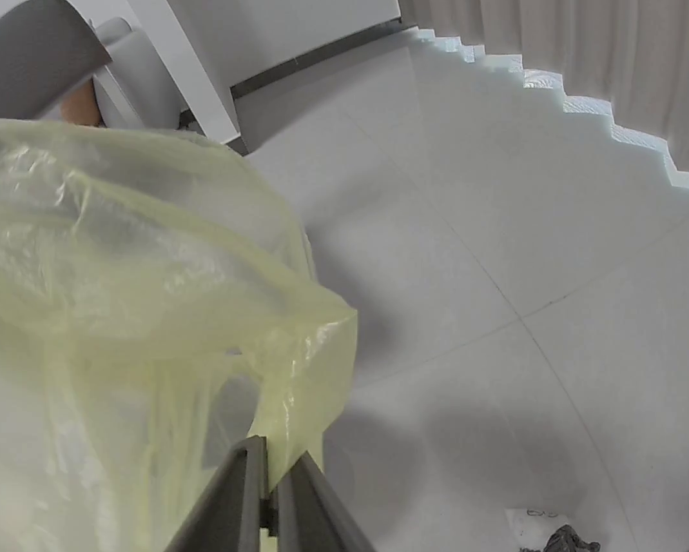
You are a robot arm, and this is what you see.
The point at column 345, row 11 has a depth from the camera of 157 cm.
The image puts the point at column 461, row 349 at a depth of 63 cm.
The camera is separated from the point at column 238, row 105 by 167 cm.
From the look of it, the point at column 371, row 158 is 106 cm from the camera.
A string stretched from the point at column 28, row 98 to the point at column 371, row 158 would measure 94 cm.
